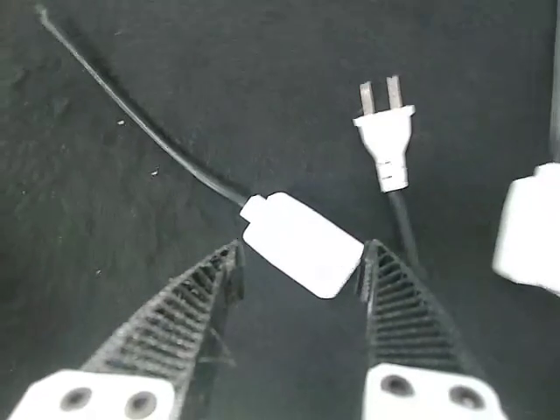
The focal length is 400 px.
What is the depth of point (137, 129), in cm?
19.8
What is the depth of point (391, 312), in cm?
9.8
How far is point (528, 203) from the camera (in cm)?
18.3
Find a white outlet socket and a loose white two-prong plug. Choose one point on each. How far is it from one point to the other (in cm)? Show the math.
White outlet socket: at (302, 244), depth ≈ 18.3 cm
Loose white two-prong plug: at (385, 141), depth ≈ 19.1 cm
Gap in the image plane ≈ 6.3 cm
Depth gap = 19.1 - 18.3 = 0.8 cm
Straight-line distance = √(gap in the image plane² + depth gap²) = √(6.3² + 0.8²) = 6.4 cm
